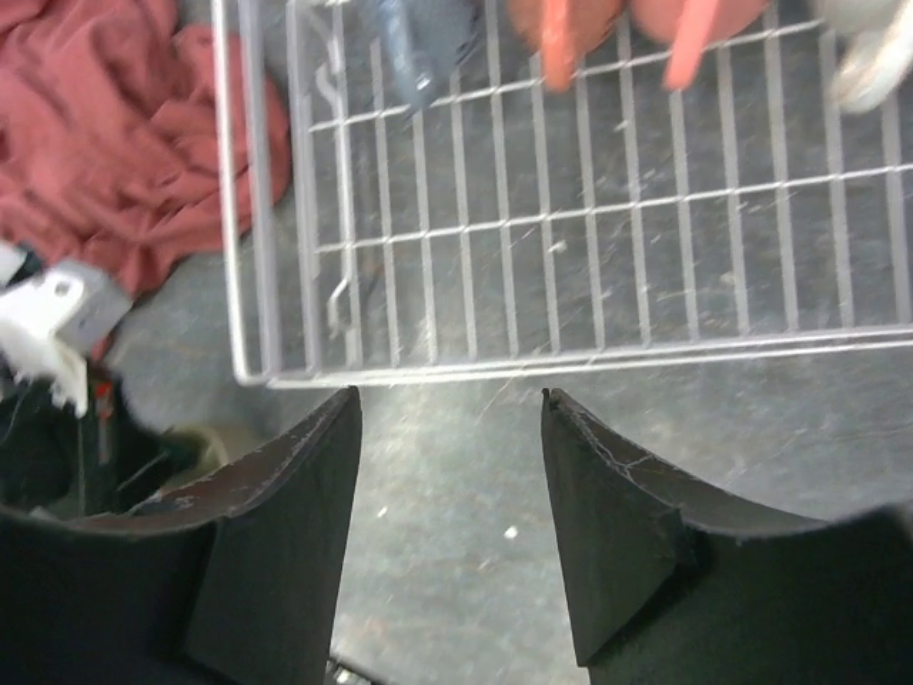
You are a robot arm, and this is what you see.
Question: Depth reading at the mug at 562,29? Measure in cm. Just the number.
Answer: 27.6

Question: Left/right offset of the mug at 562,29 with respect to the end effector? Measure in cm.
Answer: right by 5.6

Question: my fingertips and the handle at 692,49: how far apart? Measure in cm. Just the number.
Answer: 22.7

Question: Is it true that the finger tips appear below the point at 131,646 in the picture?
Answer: no

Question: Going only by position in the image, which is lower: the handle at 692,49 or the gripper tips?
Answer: the gripper tips

